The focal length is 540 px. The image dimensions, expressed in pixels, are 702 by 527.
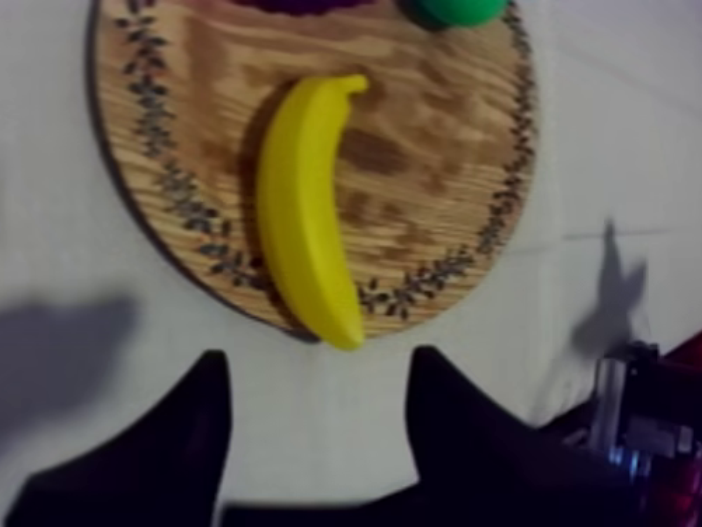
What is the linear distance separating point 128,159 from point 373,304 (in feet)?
0.529

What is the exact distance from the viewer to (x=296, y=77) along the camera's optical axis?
29.9 centimetres

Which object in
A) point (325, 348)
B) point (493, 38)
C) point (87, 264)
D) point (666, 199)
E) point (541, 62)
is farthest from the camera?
point (666, 199)

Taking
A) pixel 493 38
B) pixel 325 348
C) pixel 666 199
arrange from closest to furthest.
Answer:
pixel 325 348
pixel 493 38
pixel 666 199

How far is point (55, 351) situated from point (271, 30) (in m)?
0.211

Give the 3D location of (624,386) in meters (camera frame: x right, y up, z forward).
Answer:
(0.276, -0.121, 0.485)

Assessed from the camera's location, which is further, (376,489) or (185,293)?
(376,489)

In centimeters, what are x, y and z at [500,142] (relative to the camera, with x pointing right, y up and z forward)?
(11.2, 8.9, 38.5)

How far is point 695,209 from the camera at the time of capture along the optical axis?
26.46 inches

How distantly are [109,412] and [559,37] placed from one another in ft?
1.615

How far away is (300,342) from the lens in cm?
31.1

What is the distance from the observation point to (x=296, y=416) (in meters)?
0.309

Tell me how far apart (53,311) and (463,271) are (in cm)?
25.4

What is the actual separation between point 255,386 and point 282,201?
10.7cm

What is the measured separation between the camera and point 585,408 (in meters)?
0.494

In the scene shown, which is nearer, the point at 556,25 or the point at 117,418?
the point at 117,418

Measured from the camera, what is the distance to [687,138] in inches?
26.06

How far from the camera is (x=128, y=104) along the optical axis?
0.241 metres

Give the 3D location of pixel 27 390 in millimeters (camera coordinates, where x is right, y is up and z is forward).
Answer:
(-156, -62, 224)

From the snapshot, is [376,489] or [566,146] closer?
[376,489]

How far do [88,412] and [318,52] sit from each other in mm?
241

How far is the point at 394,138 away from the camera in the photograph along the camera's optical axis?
33.8cm

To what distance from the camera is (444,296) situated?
35.2 cm
